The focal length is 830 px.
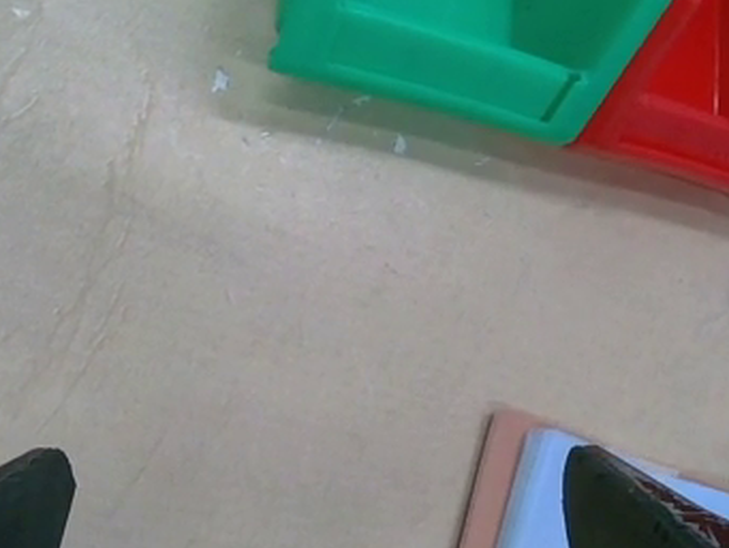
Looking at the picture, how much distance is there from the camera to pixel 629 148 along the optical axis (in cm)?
32.0

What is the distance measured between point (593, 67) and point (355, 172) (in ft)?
0.295

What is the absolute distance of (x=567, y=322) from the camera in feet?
1.124

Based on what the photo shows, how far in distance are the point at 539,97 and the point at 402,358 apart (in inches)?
4.12

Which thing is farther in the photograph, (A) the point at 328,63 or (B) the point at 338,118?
(B) the point at 338,118

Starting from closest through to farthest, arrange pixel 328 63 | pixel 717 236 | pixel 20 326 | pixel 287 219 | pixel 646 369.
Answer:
pixel 20 326 → pixel 328 63 → pixel 287 219 → pixel 646 369 → pixel 717 236

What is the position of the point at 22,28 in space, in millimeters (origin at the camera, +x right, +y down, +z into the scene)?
(-104, -74, 255)

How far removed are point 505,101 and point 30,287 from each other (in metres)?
0.169

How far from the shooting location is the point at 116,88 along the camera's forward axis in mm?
267

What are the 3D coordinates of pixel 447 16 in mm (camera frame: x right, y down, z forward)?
(32, -99, 327)

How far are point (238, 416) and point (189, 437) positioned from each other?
0.70 inches

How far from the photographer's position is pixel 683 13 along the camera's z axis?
282 millimetres

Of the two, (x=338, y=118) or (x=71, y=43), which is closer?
(x=71, y=43)

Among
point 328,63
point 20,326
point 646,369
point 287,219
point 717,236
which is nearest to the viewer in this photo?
point 20,326

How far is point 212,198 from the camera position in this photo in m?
0.278

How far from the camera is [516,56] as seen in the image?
286 mm

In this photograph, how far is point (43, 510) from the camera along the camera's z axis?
0.131 m

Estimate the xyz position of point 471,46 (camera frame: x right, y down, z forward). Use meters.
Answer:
(0.035, -0.074, 0.278)

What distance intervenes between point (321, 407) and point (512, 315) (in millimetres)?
90

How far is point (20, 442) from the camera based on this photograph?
24.1 centimetres

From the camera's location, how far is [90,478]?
0.249 m

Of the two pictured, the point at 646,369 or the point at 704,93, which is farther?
the point at 704,93
